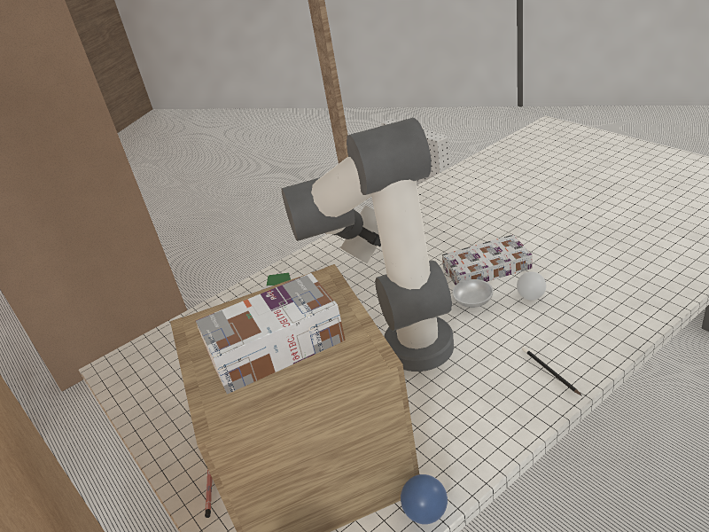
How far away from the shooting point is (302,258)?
1513mm

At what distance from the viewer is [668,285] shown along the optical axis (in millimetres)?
1233

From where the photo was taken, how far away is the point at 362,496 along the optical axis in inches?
35.37

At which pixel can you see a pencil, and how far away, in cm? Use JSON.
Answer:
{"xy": [208, 496], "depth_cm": 98.7}

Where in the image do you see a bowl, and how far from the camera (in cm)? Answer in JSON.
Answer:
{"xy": [472, 293], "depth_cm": 130.0}

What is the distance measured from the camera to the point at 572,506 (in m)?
1.618

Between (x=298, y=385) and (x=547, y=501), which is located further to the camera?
(x=547, y=501)

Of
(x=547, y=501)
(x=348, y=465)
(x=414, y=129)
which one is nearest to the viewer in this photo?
(x=348, y=465)

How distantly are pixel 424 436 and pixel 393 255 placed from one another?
30.0 cm

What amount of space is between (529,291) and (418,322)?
26.1 centimetres

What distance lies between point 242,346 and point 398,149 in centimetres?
38.9

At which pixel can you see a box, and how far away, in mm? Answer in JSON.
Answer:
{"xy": [270, 332], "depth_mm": 792}

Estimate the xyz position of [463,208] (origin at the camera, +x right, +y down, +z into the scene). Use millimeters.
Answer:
(273, -144, 1584)

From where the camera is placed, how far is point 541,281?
4.030ft

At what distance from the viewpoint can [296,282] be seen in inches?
34.31

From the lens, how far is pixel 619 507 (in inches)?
62.86

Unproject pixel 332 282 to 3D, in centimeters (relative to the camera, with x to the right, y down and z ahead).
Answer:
(-3.3, 2.5, 96.8)

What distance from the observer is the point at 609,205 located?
1.495 meters

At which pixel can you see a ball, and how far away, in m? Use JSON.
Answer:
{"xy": [531, 285], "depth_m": 1.224}

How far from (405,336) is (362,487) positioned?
0.321m

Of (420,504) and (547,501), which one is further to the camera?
(547,501)
